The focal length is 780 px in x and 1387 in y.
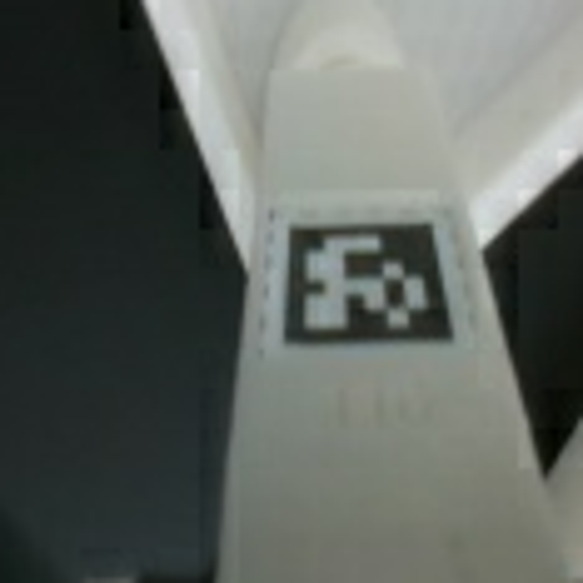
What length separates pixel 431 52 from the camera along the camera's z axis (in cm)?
18.7

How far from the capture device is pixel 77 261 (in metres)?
0.201

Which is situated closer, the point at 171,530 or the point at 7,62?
the point at 7,62

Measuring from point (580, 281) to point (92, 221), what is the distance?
5.00 inches

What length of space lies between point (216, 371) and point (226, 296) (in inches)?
0.49

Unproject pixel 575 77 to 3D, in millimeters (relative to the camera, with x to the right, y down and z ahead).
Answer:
(62, -26, 169)

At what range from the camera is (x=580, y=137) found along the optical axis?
0.531ft

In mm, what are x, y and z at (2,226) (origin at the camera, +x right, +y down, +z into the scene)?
(-71, -9, 198)

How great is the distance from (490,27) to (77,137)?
0.101 m

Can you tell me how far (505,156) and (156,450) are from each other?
103mm

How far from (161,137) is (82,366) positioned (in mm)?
41

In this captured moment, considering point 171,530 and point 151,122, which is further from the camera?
point 171,530

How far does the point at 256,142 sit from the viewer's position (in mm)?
187

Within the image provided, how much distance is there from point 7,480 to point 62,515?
0.59 inches

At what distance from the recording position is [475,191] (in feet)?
0.558

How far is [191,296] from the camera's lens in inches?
8.04

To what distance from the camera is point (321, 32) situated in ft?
0.575

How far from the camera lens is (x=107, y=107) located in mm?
192

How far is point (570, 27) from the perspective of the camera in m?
0.184

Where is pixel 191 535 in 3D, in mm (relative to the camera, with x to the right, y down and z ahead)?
(-27, 38, 220)

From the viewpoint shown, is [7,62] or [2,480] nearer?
[7,62]
